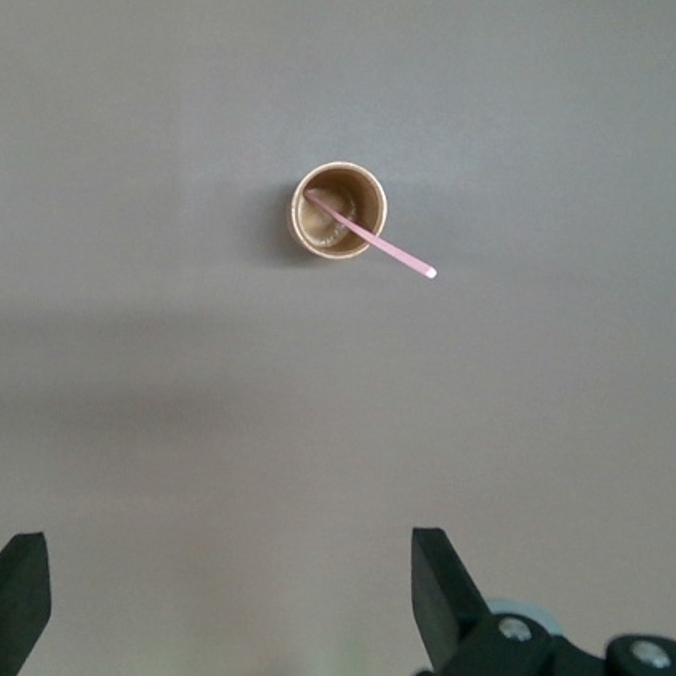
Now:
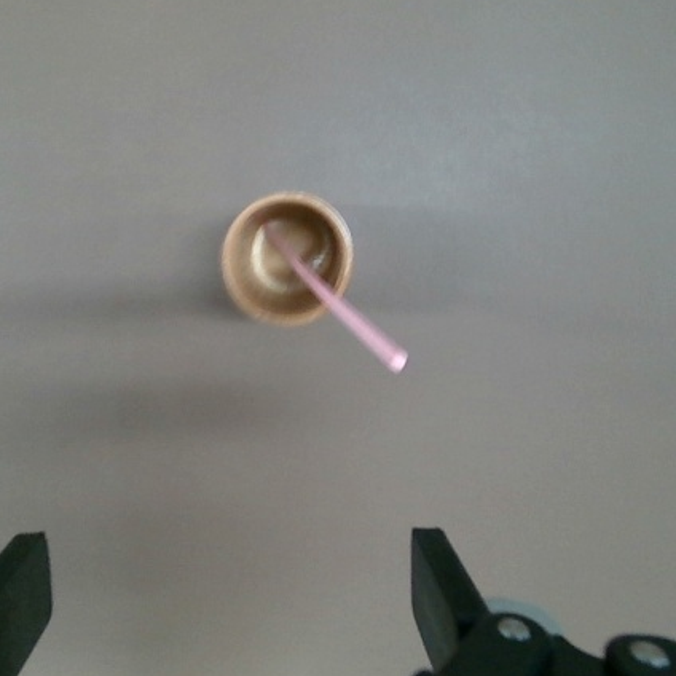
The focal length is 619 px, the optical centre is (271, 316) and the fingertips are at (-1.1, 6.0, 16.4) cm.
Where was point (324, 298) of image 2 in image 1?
[367, 239]
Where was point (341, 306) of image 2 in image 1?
[383, 242]
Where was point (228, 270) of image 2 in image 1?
[294, 217]
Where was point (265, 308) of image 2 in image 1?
[318, 250]
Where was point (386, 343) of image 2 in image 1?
[420, 267]
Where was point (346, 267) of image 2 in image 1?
[382, 219]
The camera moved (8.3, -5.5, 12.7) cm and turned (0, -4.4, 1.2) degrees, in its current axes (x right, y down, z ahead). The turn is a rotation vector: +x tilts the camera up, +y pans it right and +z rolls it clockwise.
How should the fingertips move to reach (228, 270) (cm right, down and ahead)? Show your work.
Match in image 1: (294, 217)
Lens distortion: small
Corrected for the turn = (294, 217) rotated by (0, 4.4, -1.2) degrees = (340, 215)
Disparity in x = 340 − 228 = 112 px
Pixels from centre = 340 − 271 = 69 px
Depth = (focal length × move right − pixels from centre × move ahead) / disparity = (619 × 8.3 − 69 × 12.7) / 112 = (5137.7 − 876.3) / 112 = 4261.4 / 112 = 38.0 cm
Right of the camera = (x − centre x) × depth / focal length = (228 − 271) × 38.0 / 619 = -2.6 cm
Down from the camera = (y − centre y) × depth / focal length = (270 − 316) × 38.0 / 619 = -2.8 cm
From the fingertips = (right, down, depth) − fingertips = (-2.6, -2.8, 38.0) − (-1.1, 6.0, 16.4) = (-1.5, -8.8, 21.6) cm
Between the fingers? no
